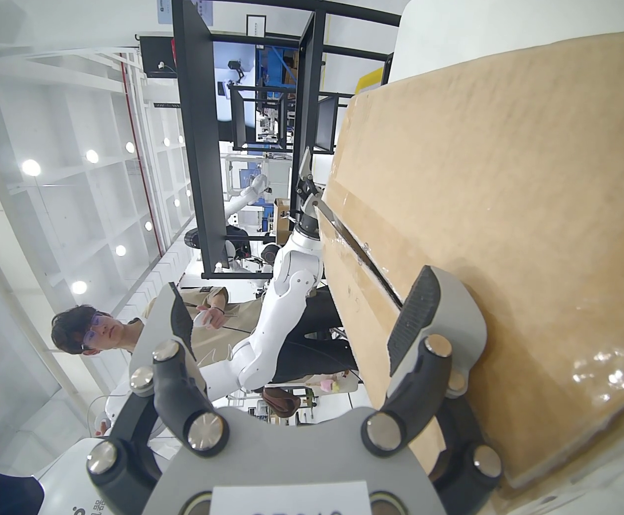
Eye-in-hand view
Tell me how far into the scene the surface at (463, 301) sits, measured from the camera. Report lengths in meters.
approximately 0.078 meters
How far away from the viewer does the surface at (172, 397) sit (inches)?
approximately 2.4 inches
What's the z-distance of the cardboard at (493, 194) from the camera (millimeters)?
approximately 83 millimeters
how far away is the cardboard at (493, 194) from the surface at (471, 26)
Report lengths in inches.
approximately 14.3 inches
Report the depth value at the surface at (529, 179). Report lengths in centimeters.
approximately 7.1 centimeters
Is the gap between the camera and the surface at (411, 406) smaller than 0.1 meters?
yep
